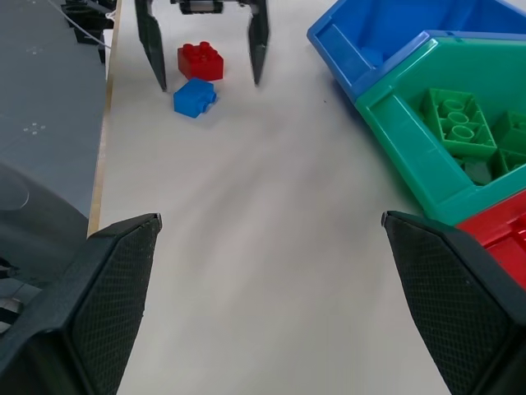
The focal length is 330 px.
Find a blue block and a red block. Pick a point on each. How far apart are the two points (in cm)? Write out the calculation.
Blue block: pixel (192, 99), depth ≈ 25.0 cm
Red block: pixel (200, 61), depth ≈ 27.6 cm
Gap in the image plane ≈ 4.0 cm
Depth gap = 27.6 - 25.0 = 2.6 cm
Straight-line distance = sqrt(gap in the image plane^2 + depth gap^2) = sqrt(4.0^2 + 2.6^2) = 4.8 cm
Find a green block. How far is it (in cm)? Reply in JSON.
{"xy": [454, 115], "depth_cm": 22.1}
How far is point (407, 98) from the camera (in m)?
0.24
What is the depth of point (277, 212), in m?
0.21
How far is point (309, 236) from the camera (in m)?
0.20
